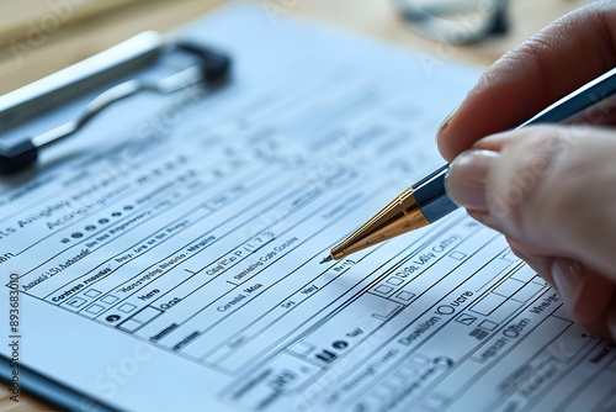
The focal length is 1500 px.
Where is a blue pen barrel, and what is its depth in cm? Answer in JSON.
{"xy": [434, 195], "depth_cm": 32.6}
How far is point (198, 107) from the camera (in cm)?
42.9
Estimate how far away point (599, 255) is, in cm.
28.5
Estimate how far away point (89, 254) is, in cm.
34.8
